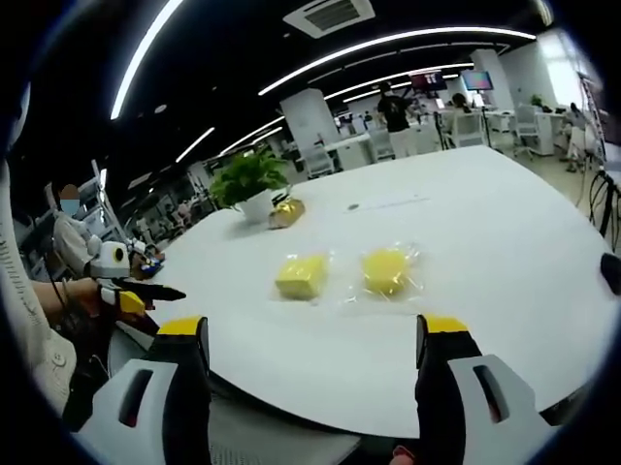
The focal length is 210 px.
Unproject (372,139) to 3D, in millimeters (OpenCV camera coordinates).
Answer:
(954, -1438, 2932)

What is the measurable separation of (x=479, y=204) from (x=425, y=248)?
0.223 meters

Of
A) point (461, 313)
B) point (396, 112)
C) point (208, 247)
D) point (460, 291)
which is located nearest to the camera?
point (461, 313)

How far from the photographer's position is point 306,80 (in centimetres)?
434.7

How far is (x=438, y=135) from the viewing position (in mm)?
2610

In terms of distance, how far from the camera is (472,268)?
0.259 m

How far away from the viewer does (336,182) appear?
41.93 inches

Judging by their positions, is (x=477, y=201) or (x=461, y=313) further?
(x=477, y=201)

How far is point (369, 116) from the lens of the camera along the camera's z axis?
479.0 cm

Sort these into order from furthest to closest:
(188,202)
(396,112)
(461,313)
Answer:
(188,202) → (396,112) → (461,313)

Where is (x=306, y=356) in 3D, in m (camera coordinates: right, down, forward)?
(-0.008, 0.185, 0.258)

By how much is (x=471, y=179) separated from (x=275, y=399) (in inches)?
29.88

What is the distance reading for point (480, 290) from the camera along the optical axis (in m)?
0.218

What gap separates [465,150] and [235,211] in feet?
5.079

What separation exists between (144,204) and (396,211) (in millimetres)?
6327

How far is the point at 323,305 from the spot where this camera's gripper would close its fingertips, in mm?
229

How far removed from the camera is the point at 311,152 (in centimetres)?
350.3

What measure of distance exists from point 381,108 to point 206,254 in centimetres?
285.4

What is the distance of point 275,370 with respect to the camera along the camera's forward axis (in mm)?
248

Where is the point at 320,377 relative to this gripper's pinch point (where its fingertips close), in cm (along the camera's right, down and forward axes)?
(0.0, 14.0, 9.1)

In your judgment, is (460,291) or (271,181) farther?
(271,181)

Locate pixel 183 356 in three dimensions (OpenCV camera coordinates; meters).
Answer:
(-0.055, 0.055, 0.063)

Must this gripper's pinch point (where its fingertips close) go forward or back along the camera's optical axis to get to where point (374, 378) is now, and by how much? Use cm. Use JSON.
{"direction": "forward", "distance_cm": 6.3}

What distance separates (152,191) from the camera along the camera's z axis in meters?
4.529

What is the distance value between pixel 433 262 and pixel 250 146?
19.148 feet

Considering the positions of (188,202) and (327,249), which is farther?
(188,202)

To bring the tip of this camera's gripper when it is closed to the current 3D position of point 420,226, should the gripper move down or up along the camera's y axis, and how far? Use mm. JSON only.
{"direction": "up", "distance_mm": 63}
